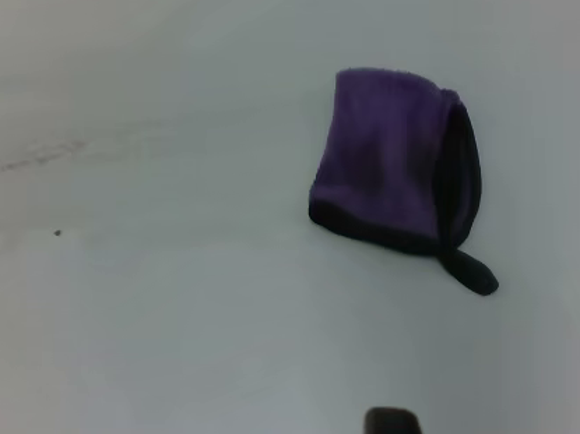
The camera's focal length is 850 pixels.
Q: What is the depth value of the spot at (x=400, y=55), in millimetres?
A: 589
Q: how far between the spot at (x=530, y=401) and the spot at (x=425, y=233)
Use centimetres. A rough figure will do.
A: 11
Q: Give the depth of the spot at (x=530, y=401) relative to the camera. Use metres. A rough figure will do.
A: 0.48
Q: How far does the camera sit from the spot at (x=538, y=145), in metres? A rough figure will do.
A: 0.55
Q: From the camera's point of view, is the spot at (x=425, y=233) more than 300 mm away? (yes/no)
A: Yes.
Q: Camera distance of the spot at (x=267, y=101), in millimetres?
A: 577
